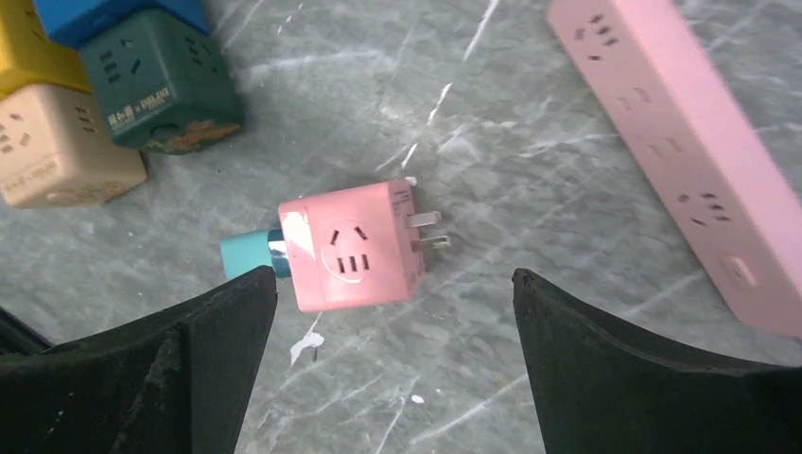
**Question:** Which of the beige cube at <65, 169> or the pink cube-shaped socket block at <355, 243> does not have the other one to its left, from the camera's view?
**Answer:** the beige cube

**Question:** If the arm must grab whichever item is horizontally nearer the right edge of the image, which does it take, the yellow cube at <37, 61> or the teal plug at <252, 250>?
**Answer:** the teal plug

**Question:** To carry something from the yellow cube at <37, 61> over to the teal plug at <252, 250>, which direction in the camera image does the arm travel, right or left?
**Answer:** right

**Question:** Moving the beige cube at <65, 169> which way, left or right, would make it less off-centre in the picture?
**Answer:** right

